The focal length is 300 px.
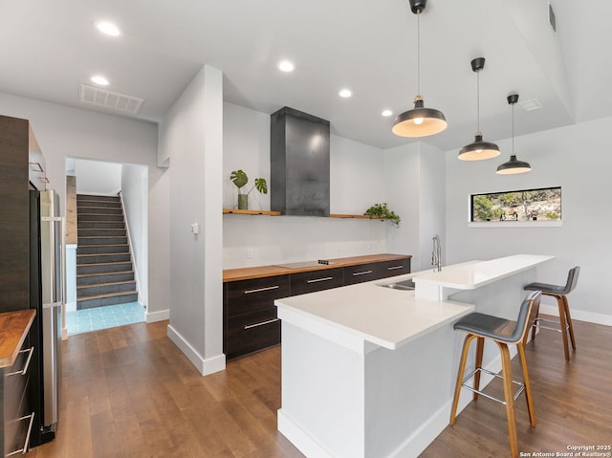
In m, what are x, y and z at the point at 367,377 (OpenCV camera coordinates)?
(0.30, 0.71, 1.41)

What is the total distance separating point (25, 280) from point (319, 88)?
2916 mm

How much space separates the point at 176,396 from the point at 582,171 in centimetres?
563

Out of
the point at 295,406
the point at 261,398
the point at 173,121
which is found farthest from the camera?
the point at 173,121

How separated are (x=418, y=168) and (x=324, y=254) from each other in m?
2.18

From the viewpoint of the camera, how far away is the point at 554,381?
254cm

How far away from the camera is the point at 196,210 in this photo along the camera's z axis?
2871mm

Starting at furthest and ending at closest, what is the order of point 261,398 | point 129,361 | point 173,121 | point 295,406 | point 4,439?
point 173,121 > point 129,361 > point 261,398 > point 295,406 > point 4,439

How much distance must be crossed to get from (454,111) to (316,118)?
5.76 feet

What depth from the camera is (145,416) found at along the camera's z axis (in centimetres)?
211

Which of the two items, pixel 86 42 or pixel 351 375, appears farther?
pixel 86 42

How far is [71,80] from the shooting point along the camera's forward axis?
9.66ft

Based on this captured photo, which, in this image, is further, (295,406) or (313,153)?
(313,153)

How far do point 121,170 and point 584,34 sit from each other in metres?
8.66

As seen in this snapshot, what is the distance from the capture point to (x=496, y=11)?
2.02 m

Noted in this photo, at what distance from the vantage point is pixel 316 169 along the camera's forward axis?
155 inches

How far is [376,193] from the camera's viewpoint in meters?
5.39

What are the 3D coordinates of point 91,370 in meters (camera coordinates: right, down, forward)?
(-2.02, 1.33, 2.77)

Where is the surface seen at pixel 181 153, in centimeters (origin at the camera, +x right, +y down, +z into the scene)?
(-138, -84, 327)

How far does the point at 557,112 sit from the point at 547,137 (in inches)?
31.8

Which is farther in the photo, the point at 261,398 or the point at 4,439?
the point at 261,398

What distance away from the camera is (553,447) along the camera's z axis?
1.79 m

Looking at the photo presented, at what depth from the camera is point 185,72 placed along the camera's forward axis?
283 cm
